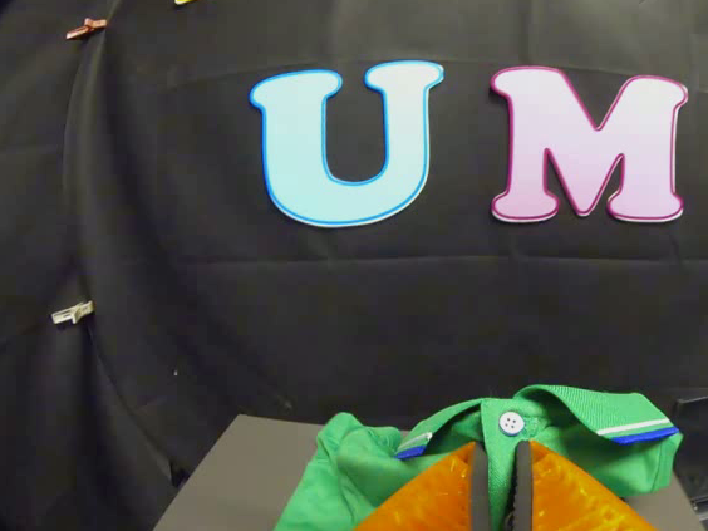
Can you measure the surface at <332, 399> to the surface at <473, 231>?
about 48.9 cm

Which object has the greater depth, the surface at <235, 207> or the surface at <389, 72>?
the surface at <235, 207>

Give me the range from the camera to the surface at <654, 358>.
about 64.6 cm

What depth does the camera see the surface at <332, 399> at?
about 82.7 cm

